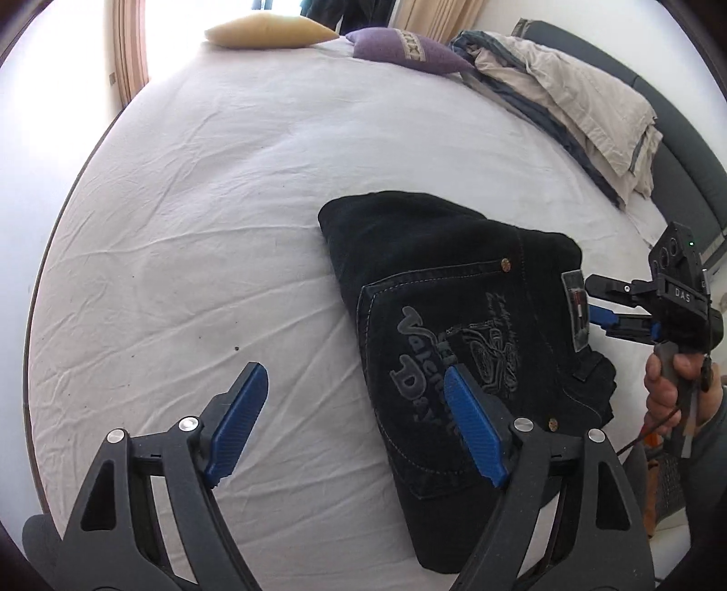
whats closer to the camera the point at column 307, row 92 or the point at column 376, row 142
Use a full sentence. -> Of the point at column 307, row 92 and the point at column 376, row 142, nearest the camera position is the point at column 376, row 142.
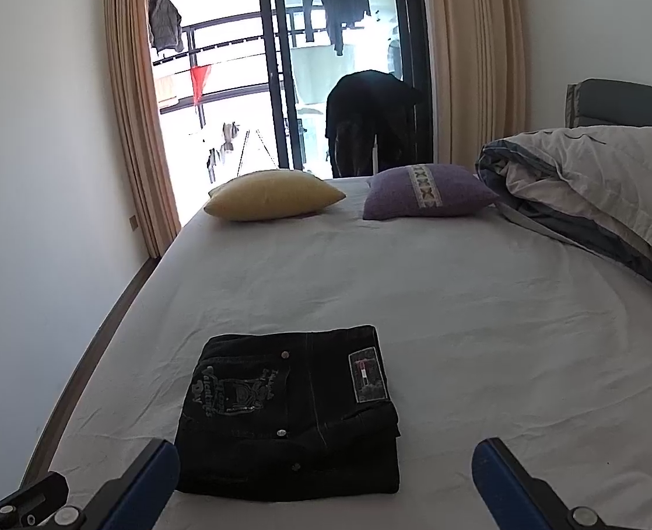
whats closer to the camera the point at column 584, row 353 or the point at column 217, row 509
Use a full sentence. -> Of the point at column 584, row 353 and the point at column 217, row 509, nearest the camera position is the point at column 217, row 509.
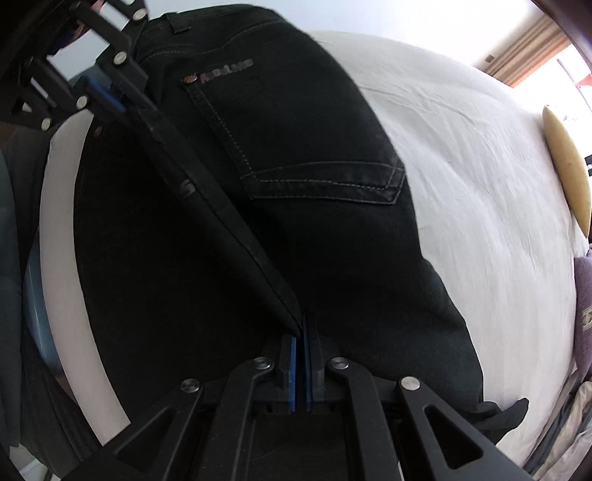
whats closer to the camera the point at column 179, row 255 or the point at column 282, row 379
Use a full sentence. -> Of the point at column 179, row 255 and the point at column 282, row 379, nearest the camera position is the point at column 282, row 379.
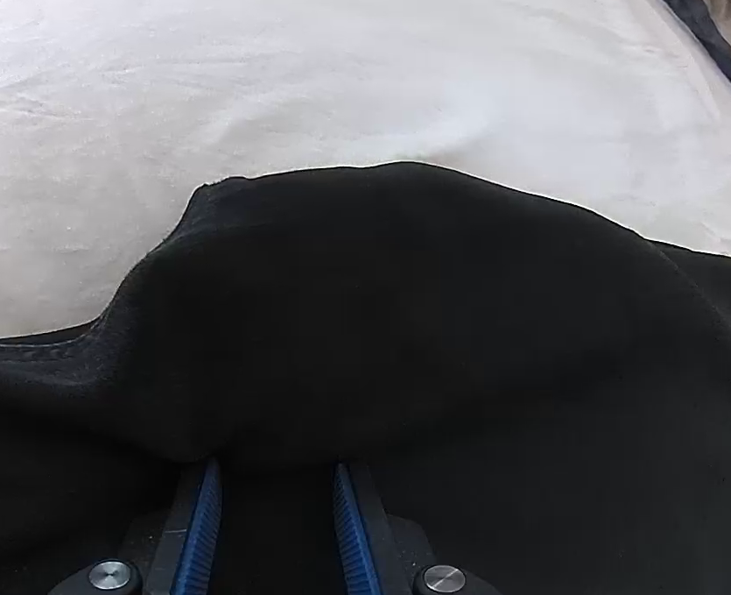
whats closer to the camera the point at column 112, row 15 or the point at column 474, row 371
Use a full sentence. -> Of the point at column 112, row 15 and the point at column 474, row 371, nearest the camera position is the point at column 474, row 371.
